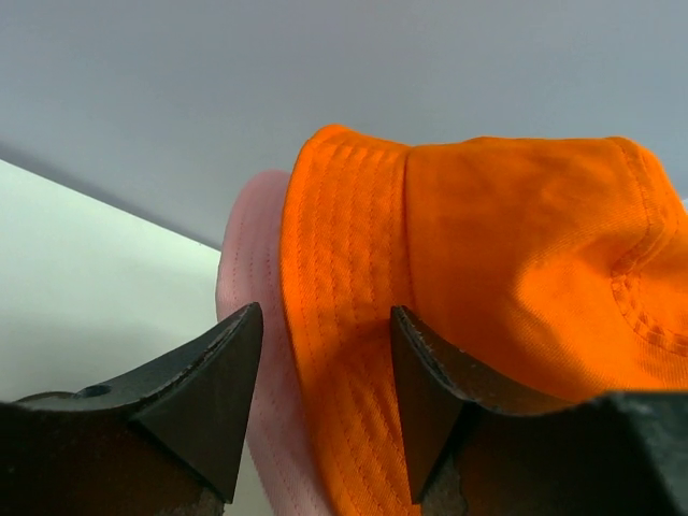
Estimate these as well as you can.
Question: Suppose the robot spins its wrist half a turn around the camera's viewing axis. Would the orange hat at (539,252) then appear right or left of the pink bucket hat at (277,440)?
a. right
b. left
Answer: b. left

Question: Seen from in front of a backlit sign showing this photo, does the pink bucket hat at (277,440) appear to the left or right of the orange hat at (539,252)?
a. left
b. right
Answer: a. left

